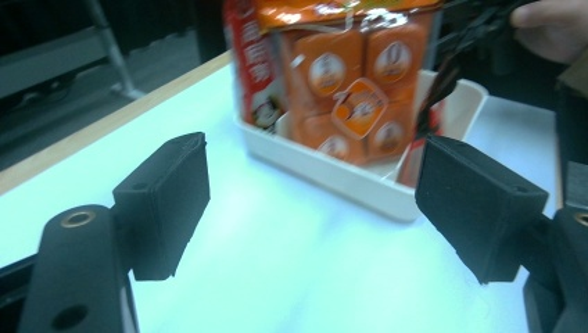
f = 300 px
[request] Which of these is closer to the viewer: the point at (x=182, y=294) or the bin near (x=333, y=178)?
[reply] The point at (x=182, y=294) and the bin near (x=333, y=178) differ in depth, and the closer of them is the point at (x=182, y=294).
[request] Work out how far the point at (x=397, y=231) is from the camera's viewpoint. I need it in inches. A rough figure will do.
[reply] The camera sees the point at (x=397, y=231) at a depth of 11 inches.
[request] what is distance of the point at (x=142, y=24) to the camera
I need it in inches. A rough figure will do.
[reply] Measured from the camera, the point at (x=142, y=24) is 85 inches away.
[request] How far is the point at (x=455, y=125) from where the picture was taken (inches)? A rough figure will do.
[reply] The distance from the camera to the point at (x=455, y=125) is 13 inches.
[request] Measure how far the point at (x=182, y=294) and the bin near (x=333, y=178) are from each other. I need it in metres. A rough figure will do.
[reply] Going straight from the point at (x=182, y=294) to the bin near (x=333, y=178) covers 0.17 metres.
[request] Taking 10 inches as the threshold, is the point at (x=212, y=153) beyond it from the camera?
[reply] yes
